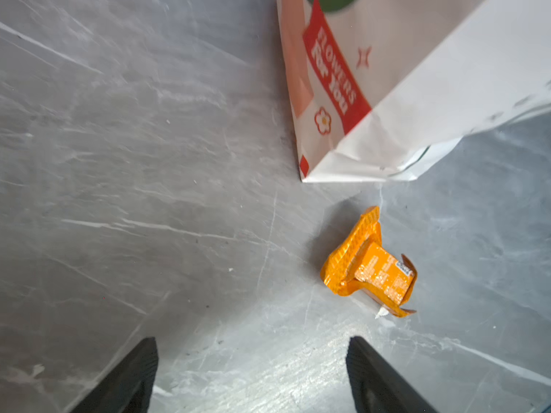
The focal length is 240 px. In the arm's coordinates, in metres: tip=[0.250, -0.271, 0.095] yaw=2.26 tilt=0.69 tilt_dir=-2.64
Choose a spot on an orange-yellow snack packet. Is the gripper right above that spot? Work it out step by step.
Orange-yellow snack packet: pixel (359, 266)
Spot straight below the gripper: (232, 313)
Error right in the picture: about 0.093 m
Error up in the picture: about 0.031 m
Picture right, in the arm's axes = (cos(yaw), sin(yaw)) = (cos(2.26), sin(2.26)) = (-0.636, 0.772)
Picture up, in the arm's axes = (-sin(yaw), cos(yaw)) = (-0.772, -0.636)
Move = error right * picture right + error up * picture up = 0.093 * (-0.636, 0.772) + 0.031 * (-0.772, -0.636) = (-0.083, 0.052) m
Goal = tip + move = (0.250, -0.271) + (-0.083, 0.052) = (0.167, -0.219) m
Length of the move = sqrt((-0.083)^2 + 0.052^2) = 0.098 m
Lined up (within 0.02 m)? 0.098 >= 0.02, so no
